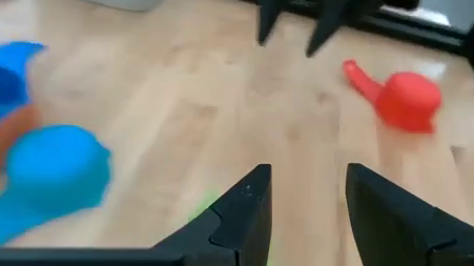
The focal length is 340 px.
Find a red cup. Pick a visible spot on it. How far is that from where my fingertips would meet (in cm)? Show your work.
Where the fingertips would meet: at (306, 183), depth ≈ 11.0 cm
Red cup: at (406, 100), depth ≈ 40.0 cm
Ahead = object depth − fingertip depth = 40.0 − 11.0 = 29.0 cm
Right of the fingertips ≈ 14.4 cm
Down from the fingertips ≈ -4.7 cm
Total distance = √(ahead² + right² + down²) = √(29.0² + 14.4² + (-4.7)²) = 32.7 cm
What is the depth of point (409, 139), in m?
0.405
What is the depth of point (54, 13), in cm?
45.6
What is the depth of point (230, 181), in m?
0.313
